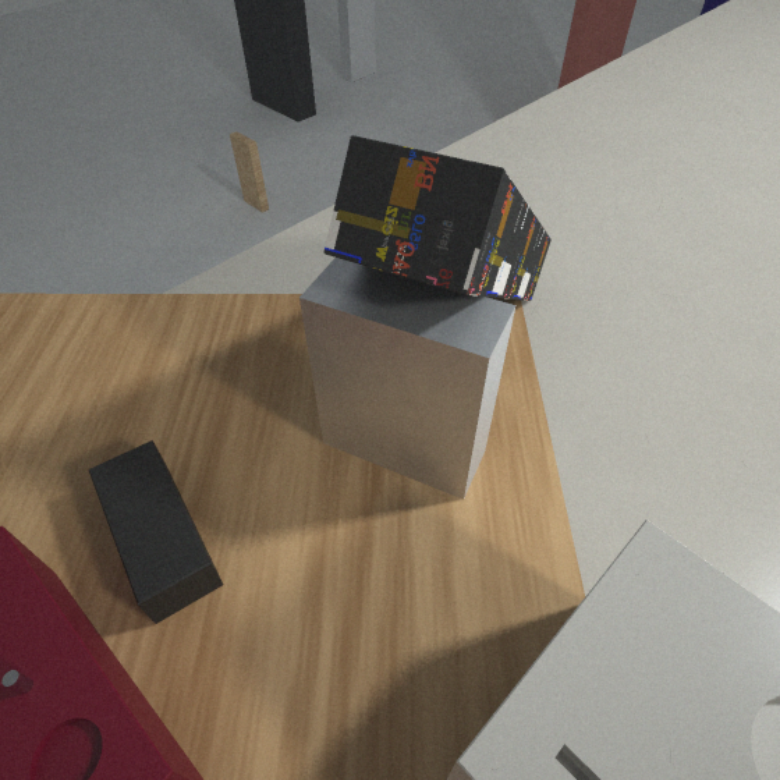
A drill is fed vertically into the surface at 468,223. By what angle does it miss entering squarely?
52°.
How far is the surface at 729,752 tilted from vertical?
90°.
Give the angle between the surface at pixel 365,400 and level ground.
90°.
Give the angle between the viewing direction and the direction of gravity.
41°.
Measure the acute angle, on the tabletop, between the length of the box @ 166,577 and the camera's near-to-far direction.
33°.
